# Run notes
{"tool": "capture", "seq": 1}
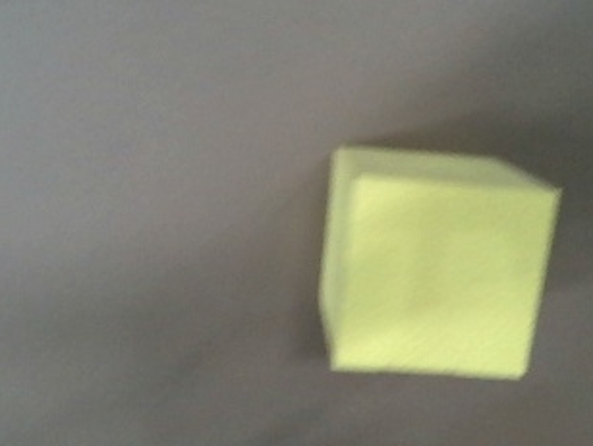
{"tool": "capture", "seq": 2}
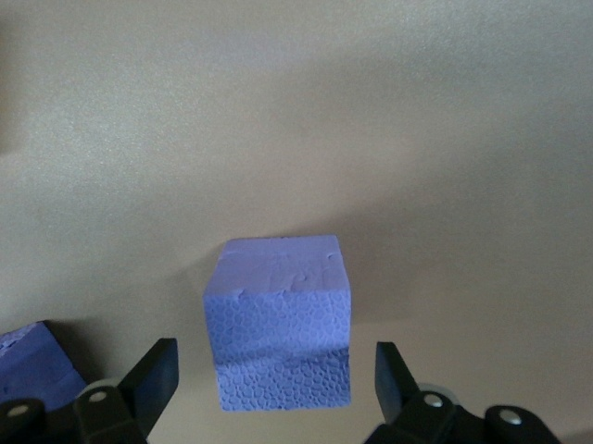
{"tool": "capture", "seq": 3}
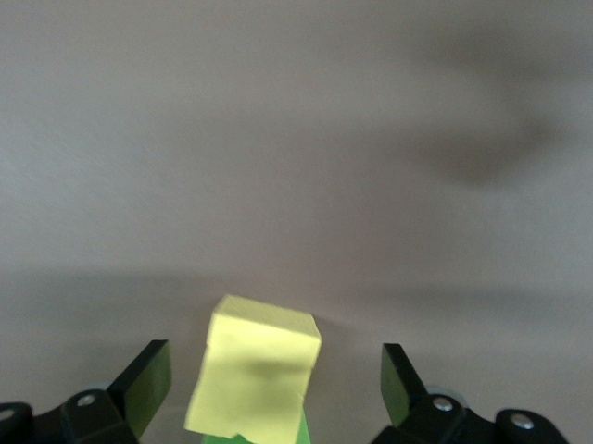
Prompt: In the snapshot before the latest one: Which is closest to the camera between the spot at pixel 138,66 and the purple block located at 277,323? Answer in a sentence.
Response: Looking at the spot at pixel 138,66 and the purple block located at 277,323, what sits nearer the lens is the purple block located at 277,323.

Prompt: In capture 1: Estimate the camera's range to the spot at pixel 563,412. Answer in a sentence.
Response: The z-distance from the camera to the spot at pixel 563,412 is 30.6 cm.

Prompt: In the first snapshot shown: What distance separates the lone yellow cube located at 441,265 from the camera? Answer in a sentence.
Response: The lone yellow cube located at 441,265 appears at a camera distance of 21.9 cm.

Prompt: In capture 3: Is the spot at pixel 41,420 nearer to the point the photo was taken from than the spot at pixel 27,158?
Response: Yep.

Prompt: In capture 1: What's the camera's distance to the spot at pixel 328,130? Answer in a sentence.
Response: The distance from the camera to the spot at pixel 328,130 is 27.0 cm.

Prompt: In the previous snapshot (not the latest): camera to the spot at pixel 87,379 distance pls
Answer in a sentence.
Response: The spot at pixel 87,379 lies at roughly 22.5 cm from the camera.

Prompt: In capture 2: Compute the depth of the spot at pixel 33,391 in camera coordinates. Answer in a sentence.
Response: The estimated depth of the spot at pixel 33,391 from the camera is 19.1 cm.

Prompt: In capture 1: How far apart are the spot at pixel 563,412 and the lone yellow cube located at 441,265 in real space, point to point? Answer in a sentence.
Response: The actual distance between the spot at pixel 563,412 and the lone yellow cube located at 441,265 is close to 12.9 cm.

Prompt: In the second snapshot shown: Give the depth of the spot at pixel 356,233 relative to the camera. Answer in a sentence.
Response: The camera sees the spot at pixel 356,233 at a depth of 19.5 cm.

